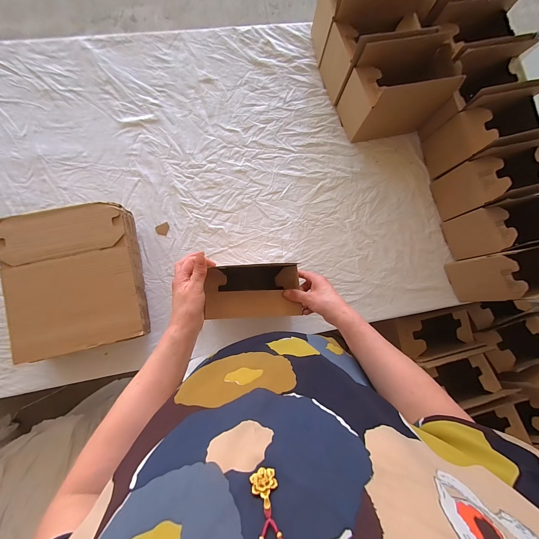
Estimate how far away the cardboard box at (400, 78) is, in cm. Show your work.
Edges: (338, 100), (464, 78)
True size ≈ 31.2 cm
Apparent size = √((464 − 338)² + (100 − 78)²) = 128 px
Focal length ≈ 260 px
Depth = focal length × true size ÷ apparent size = 260 × 31.2 ÷ 128 = 63.4 cm
